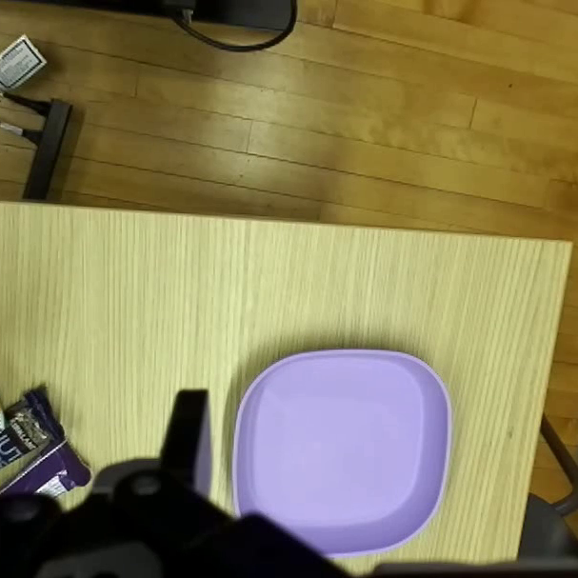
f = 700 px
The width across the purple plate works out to 18.7 centimetres.
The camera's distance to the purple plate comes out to 60.3 centimetres.
